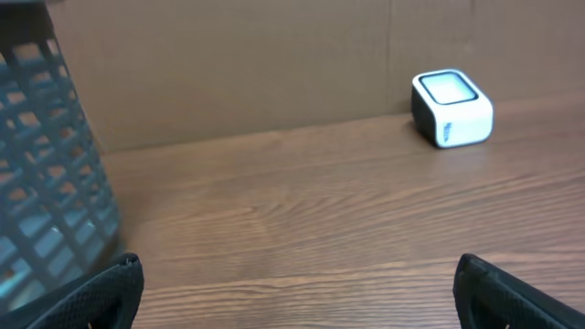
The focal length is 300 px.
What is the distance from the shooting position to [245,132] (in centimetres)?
64.8

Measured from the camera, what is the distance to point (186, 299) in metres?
0.295

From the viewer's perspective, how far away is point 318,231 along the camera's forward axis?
35.1 centimetres

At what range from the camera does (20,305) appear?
218 mm

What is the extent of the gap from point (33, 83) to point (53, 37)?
5.4 centimetres

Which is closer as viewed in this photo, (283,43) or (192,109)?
(283,43)

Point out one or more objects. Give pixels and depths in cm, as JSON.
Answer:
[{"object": "cardboard wall", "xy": [228, 63], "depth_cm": 58.6}, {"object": "white scanner", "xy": [452, 108], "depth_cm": 45.0}, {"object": "wooden table", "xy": [292, 219], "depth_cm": 37.5}]

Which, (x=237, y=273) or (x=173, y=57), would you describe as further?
(x=173, y=57)

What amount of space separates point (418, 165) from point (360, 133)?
14.5cm

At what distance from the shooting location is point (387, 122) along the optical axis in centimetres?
58.5

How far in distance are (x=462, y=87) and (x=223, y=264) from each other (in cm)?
45.1

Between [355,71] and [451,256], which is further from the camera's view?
[355,71]

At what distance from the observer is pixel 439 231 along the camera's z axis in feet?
1.062

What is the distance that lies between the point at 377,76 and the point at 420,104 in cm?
12.4

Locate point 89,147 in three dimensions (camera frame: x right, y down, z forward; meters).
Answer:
(-0.221, -0.019, 0.318)

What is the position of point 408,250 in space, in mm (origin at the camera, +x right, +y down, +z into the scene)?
(119, 89, 307)

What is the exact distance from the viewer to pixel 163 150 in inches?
24.75

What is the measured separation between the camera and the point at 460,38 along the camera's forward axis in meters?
0.547
